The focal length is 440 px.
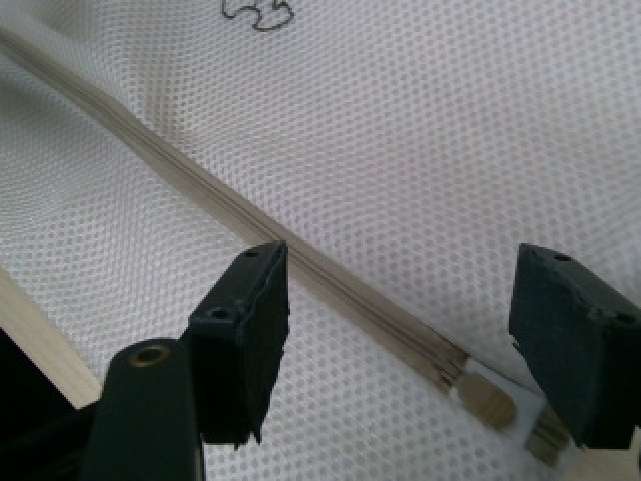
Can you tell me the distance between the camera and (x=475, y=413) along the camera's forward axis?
0.133m

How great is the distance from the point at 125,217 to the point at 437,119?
147 mm

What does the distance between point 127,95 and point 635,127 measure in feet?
0.744

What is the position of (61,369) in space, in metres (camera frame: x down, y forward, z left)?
(0.057, 0.200, 0.113)

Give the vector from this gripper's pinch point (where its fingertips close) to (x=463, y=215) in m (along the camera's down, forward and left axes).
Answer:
(-0.016, 0.042, -0.033)

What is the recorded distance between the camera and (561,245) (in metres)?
0.139

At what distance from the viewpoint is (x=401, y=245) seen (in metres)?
0.158

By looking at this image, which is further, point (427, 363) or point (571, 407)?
point (427, 363)

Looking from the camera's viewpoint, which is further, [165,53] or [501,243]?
[165,53]

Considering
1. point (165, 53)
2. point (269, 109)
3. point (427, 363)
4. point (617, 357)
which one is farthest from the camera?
point (165, 53)

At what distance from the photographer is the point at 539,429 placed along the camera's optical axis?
0.401 ft

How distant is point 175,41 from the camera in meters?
0.227

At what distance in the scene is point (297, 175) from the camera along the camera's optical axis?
182 millimetres

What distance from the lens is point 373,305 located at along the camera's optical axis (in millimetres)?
156

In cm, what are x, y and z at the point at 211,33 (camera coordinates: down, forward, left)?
(-10.4, 22.2, 5.4)

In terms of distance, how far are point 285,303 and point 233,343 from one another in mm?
29

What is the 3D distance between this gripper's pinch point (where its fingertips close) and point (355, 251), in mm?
53

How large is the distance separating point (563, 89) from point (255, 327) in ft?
0.478

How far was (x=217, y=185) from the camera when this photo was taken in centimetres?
19.5

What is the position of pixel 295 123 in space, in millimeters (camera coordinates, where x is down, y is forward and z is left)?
(-51, 190, 10)

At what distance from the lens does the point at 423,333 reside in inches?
5.78

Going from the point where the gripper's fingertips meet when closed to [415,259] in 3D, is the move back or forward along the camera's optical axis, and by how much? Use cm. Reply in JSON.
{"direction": "forward", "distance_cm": 4.4}

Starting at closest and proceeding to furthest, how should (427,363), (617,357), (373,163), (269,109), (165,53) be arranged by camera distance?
(617,357) → (427,363) → (373,163) → (269,109) → (165,53)

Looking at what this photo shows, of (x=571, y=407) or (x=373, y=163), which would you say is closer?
(x=571, y=407)

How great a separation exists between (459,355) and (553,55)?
0.118 m

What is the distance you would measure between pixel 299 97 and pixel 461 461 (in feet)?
0.510

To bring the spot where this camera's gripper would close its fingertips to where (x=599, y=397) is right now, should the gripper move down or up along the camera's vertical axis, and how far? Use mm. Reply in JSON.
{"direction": "down", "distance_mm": 18}
